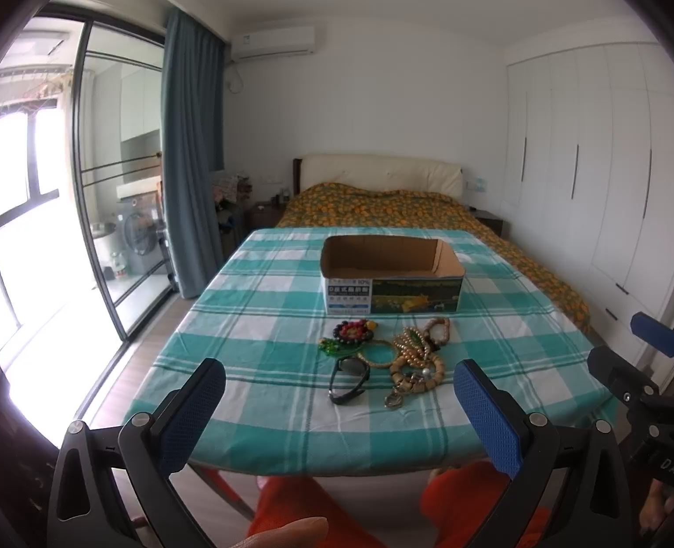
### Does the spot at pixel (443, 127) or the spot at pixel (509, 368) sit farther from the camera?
the spot at pixel (443, 127)

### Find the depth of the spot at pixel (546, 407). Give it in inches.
approx. 11 inches

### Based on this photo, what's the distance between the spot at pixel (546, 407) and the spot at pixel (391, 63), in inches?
approx. 119 inches

